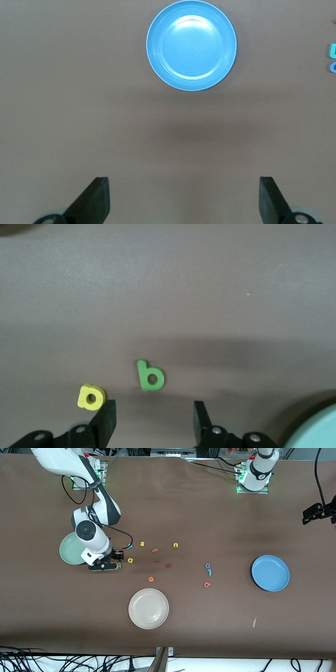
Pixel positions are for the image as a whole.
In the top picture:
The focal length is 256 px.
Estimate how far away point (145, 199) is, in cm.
65.2
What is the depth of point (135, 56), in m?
0.587
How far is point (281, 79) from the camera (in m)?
0.583
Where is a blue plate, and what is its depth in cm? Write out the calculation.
Position in the image: (191, 45)
Opposite edges: (146, 45), (237, 45)
Apparent size = 237 − 146 = 91 px
True size ≈ 19.8 cm
Distance from the camera = focal length × true size ÷ apparent size = 256 × 19.8 ÷ 91 = 55.7 cm
